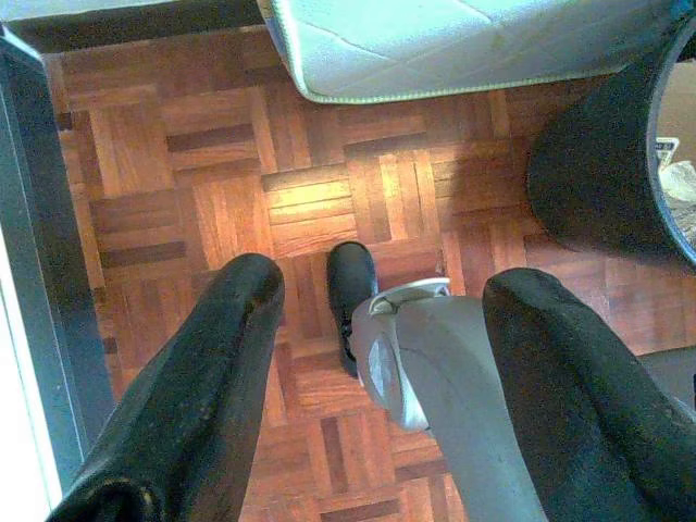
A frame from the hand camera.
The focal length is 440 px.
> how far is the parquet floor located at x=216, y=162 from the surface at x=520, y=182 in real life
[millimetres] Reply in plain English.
About 447 mm, straight-line.
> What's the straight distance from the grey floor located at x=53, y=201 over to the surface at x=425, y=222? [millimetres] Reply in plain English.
I can't spot any grey floor.
